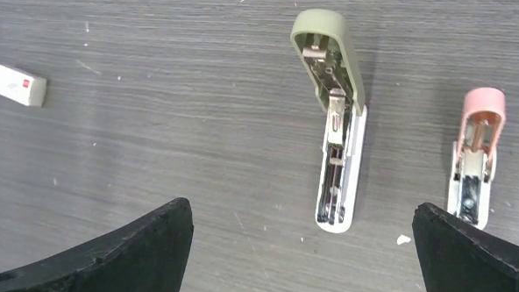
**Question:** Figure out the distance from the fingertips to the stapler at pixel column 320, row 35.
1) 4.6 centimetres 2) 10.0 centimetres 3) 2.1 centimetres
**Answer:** 2)

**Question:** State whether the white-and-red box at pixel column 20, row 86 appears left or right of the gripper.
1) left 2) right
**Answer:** 1)

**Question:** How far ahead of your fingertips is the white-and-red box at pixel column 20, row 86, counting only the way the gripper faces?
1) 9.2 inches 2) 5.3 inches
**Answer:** 1)

